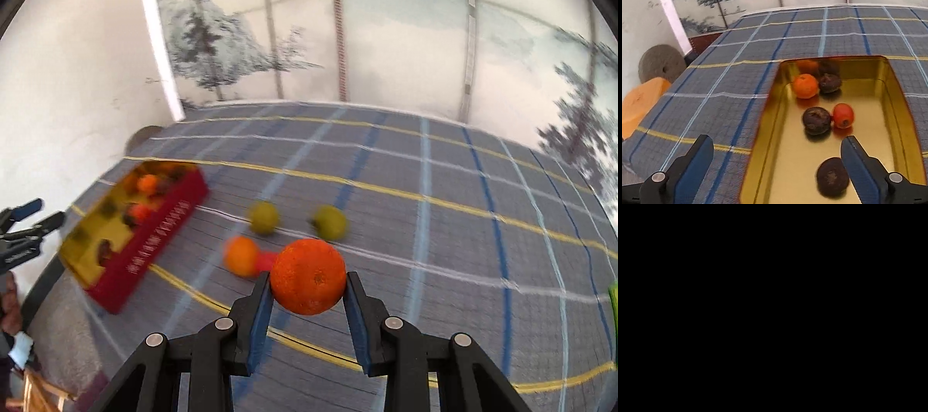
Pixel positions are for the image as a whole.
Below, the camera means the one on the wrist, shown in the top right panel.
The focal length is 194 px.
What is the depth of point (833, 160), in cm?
18.7
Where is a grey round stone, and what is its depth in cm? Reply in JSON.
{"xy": [660, 64], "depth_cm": 142.9}
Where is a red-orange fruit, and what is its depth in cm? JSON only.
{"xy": [843, 115], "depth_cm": 23.2}
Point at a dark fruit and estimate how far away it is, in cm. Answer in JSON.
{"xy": [833, 176], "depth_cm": 17.5}
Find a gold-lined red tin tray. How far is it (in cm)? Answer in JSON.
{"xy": [896, 124], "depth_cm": 22.3}
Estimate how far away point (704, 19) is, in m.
1.503
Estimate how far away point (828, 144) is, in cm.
23.6
